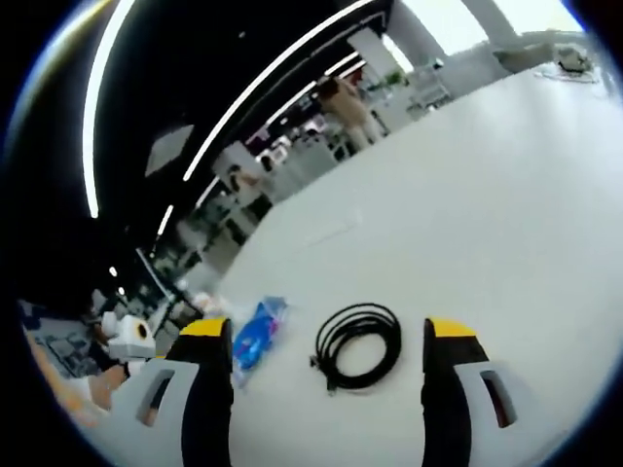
- Find the distance between the spot at pixel (305,210) and the spot at pixel (334,309). (in millimetres) Roughly is fine.
- 540 millimeters
- I'd like the distance from the camera to the spot at pixel (417,351). (in millimetres) Roughly is fine.
- 179 millimeters
- How much distance separates the camera from the spot at pixel (305,210)? (in millimetres) Roughly is fine.
- 809 millimeters
- Range to the spot at pixel (295,73)? (in millimetres) Roughly is fine.
- 4257 millimeters
- For this image, is the spot at pixel (334,309) less than 600 millimeters away from the camera? Yes or no?
- yes
